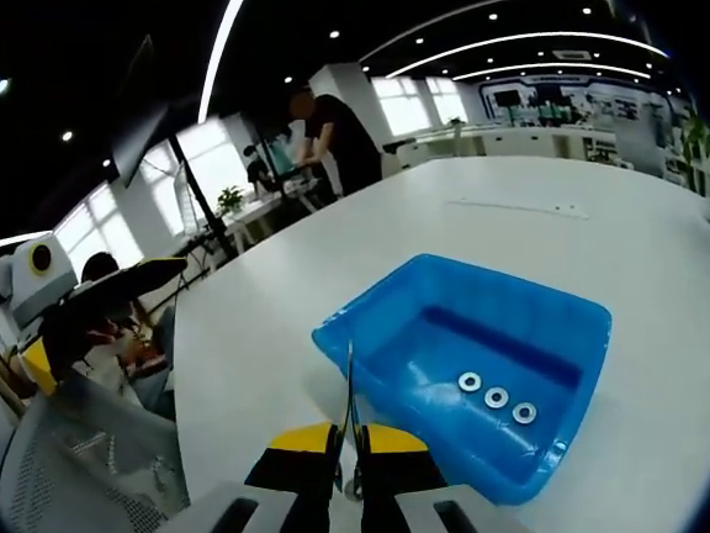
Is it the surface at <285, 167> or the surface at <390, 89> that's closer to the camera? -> The surface at <285, 167>
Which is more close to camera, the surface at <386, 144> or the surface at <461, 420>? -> The surface at <461, 420>
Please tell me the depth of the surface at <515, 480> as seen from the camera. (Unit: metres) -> 0.08 m
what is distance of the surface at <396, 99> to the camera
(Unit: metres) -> 4.66 m
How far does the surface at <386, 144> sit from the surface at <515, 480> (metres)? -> 3.68 m
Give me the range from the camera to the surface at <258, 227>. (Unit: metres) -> 3.12 m
